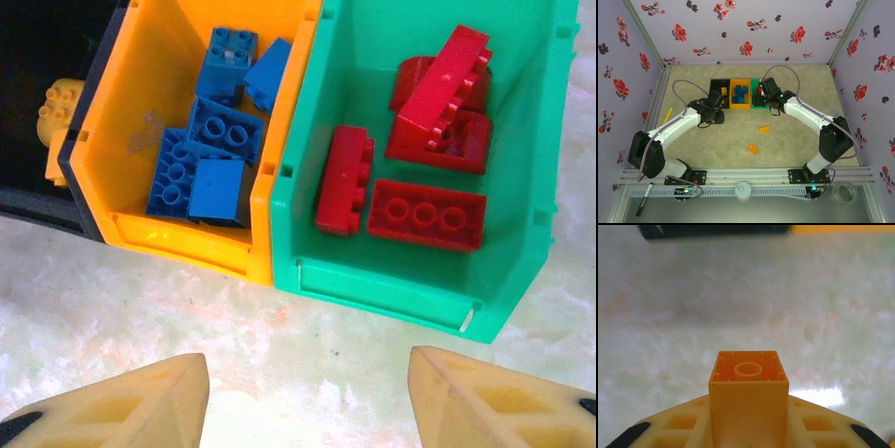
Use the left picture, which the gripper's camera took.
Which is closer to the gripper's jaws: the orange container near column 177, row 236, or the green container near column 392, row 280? the green container
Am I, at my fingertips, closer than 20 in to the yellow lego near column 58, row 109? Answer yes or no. yes
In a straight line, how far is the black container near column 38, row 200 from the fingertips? approx. 9.6 in
